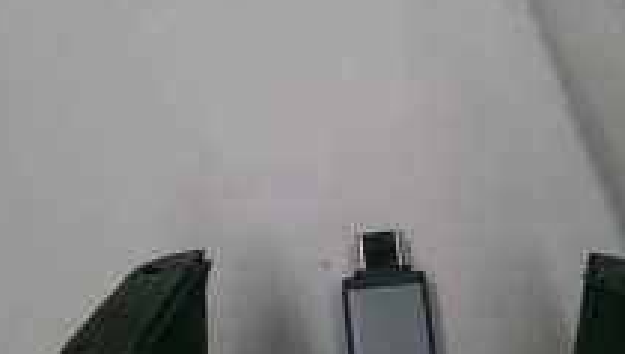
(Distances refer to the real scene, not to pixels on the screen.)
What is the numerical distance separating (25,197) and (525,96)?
9.9 cm

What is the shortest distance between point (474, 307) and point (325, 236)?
0.03m

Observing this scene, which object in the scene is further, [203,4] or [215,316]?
[203,4]

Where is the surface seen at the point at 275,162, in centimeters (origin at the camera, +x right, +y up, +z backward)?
(-0.7, 0.3, -12.5)

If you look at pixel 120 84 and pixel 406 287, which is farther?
pixel 120 84

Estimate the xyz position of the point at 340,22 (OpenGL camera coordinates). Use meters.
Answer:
(0.006, 0.031, -0.135)

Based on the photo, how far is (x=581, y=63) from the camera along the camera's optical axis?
0.13 m

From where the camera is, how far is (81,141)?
5.16 inches

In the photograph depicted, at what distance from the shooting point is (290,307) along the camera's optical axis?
0.11 meters

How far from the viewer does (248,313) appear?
0.377 ft

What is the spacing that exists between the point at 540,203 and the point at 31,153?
0.325ft

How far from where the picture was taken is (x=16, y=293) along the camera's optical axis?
0.12m

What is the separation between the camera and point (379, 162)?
0.403ft

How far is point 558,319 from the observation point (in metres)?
0.11

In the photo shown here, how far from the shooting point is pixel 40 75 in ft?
0.45

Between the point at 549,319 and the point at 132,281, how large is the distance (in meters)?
0.07

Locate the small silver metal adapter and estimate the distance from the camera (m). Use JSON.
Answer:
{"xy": [388, 325], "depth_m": 0.105}
